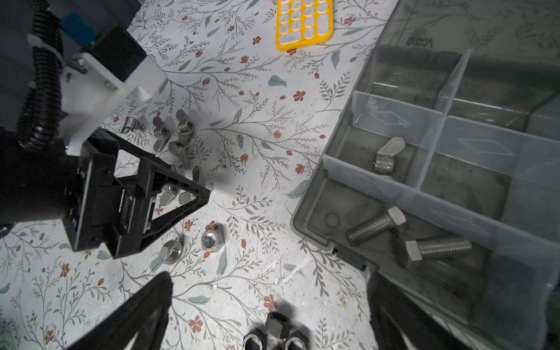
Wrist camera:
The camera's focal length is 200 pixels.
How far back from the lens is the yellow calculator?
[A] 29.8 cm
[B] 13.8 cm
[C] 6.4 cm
A
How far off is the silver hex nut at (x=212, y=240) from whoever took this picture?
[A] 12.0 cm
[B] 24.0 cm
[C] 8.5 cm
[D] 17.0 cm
B
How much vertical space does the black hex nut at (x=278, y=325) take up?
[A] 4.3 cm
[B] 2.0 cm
B
